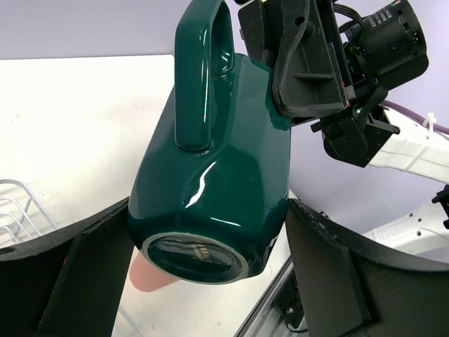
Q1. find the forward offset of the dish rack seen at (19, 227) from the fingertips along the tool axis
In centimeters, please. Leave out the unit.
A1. 10.5

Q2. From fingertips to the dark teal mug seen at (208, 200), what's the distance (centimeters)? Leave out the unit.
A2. 4.7

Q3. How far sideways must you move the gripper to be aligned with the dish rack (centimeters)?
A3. left: 29.8

